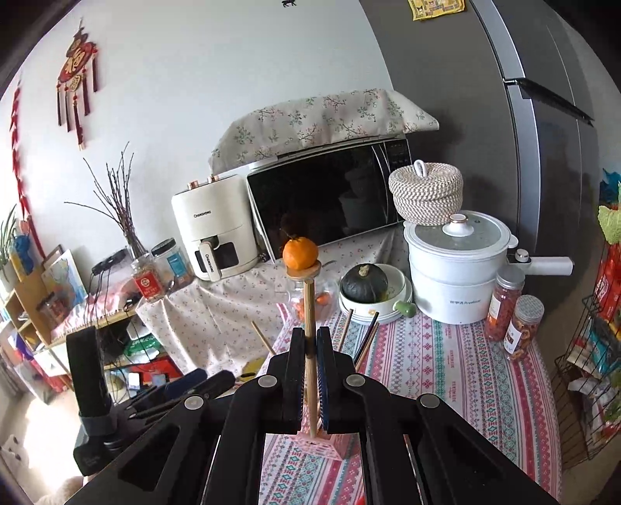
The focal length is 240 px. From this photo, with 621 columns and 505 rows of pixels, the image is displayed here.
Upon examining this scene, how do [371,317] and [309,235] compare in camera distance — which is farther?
[309,235]

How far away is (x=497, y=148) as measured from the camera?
0.402m

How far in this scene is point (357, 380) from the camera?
7.8cm

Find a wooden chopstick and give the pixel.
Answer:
(308, 306)

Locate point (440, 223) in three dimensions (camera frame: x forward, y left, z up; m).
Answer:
(0.435, -0.264, 0.103)

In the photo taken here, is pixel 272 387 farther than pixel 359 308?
No

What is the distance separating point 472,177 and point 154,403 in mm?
832

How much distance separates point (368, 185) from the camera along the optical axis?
590mm

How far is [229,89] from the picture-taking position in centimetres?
64.6

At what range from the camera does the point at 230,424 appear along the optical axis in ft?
0.187

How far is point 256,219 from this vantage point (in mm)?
612

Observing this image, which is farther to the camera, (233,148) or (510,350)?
(233,148)

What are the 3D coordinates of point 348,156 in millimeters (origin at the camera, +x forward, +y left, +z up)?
(543, -91, 291)

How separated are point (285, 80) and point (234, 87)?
0.190 meters

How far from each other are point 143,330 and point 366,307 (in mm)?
854

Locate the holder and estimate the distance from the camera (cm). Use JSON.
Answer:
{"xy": [318, 446], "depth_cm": 25.2}

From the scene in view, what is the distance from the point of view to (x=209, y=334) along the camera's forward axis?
73.1 centimetres

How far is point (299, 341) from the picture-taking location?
0.343 ft

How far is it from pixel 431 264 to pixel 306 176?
0.355m
